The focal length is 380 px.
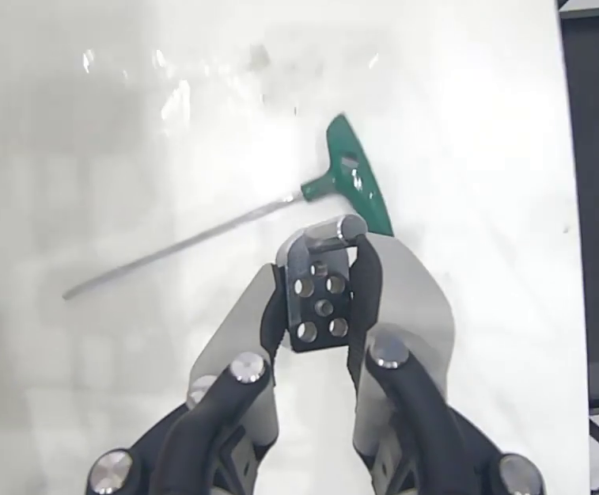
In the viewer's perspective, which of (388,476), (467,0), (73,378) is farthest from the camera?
(73,378)

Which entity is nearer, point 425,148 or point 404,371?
point 404,371

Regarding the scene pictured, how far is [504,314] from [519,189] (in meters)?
0.069

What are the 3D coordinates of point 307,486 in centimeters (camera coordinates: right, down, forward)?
(0.3, 14.7, 22.0)

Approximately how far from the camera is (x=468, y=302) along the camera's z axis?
0.662 ft

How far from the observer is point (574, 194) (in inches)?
7.56

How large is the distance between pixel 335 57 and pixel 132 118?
0.113 meters

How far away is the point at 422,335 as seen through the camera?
0.093 m

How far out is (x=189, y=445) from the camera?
0.070 m

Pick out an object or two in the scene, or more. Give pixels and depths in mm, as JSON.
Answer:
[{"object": "small black metal block", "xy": [320, 311], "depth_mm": 122}, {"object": "green T-handle hex key", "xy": [351, 178], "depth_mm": 190}]

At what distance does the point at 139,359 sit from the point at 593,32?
88.7 cm

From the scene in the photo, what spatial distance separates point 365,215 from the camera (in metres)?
0.192

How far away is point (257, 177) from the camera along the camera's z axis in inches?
8.17

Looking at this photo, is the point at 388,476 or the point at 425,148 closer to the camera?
the point at 388,476

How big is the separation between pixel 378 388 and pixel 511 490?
3.2 centimetres

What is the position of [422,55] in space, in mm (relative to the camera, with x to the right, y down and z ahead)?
(62, -99, 194)

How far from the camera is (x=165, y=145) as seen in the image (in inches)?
8.28

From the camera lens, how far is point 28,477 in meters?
0.235
